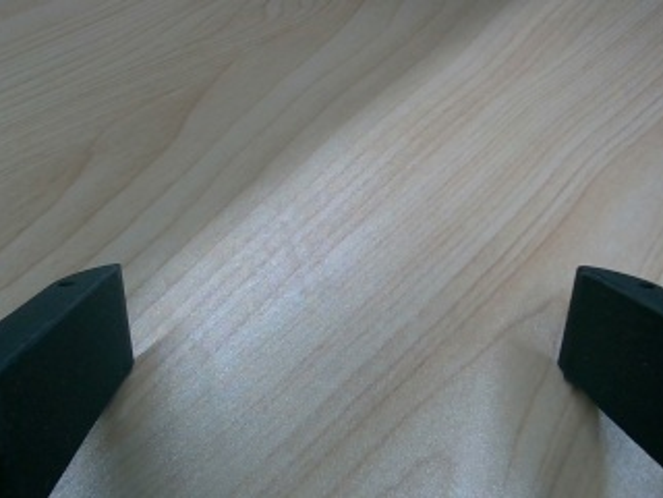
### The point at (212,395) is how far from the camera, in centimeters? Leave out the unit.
11.5

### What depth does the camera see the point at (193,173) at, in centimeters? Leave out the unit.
14.8

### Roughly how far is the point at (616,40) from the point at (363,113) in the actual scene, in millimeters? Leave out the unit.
117

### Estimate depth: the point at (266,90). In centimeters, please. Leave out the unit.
16.9

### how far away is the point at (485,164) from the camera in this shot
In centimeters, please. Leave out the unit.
15.7

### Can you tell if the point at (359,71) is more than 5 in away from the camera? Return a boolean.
true

